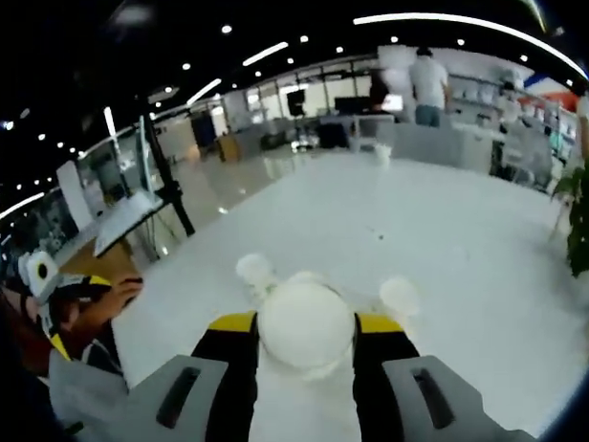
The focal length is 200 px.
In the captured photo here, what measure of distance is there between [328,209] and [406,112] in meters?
3.09

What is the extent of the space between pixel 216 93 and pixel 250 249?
6024 mm

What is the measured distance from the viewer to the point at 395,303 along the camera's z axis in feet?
0.65

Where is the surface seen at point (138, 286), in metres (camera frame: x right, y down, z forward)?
(-0.419, 0.170, 0.402)

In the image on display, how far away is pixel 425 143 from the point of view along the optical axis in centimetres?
77.0

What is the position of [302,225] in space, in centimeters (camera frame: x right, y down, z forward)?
(2.1, 1.1, 52.3)

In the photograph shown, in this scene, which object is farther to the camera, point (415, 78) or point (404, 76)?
point (404, 76)

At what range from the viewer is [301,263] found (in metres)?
0.40

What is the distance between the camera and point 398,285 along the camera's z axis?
215 millimetres

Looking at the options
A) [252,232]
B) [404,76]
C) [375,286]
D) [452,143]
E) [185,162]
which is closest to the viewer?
[375,286]

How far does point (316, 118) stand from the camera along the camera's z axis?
481.4 centimetres

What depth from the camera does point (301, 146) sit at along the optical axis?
502.6 cm

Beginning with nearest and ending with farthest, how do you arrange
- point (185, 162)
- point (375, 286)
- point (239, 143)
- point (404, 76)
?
point (375, 286) < point (404, 76) < point (239, 143) < point (185, 162)

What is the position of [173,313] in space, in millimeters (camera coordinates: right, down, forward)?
(-255, 190, 339)

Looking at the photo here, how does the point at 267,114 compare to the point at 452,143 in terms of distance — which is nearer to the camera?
the point at 452,143

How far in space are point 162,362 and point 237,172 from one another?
4.37 meters

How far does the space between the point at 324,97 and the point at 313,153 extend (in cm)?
184.1

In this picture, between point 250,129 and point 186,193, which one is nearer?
point 186,193

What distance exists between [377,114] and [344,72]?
356.6 cm

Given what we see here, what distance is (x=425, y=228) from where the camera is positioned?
0.41 meters

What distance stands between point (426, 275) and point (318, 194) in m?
0.43

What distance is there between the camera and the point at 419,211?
0.47 meters

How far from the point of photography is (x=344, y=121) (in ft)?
12.80
